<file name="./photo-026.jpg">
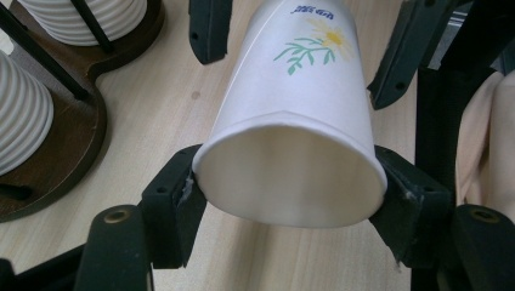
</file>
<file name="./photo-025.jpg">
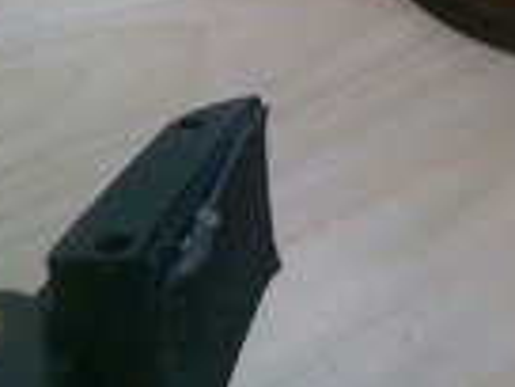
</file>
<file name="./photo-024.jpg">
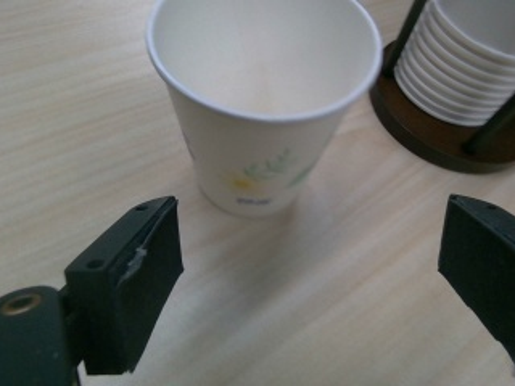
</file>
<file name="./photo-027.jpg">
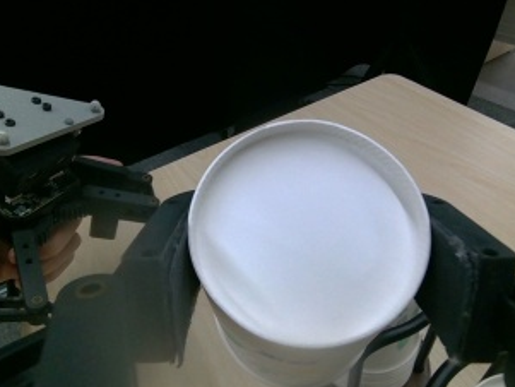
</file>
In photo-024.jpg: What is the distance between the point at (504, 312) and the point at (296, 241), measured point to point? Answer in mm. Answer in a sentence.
From the point at (504, 312) to the point at (296, 241) it is 95 millimeters.

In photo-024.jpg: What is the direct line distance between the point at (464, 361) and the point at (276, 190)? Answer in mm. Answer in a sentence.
The Euclidean distance from the point at (464, 361) to the point at (276, 190) measures 106 millimeters.

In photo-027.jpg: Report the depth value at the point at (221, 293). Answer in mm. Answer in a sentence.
The point at (221, 293) lies at roughly 78 millimeters from the camera.

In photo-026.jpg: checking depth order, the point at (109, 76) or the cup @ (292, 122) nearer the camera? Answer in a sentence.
In the depth comparison of the point at (109, 76) and the cup @ (292, 122), the closer one is the cup @ (292, 122).

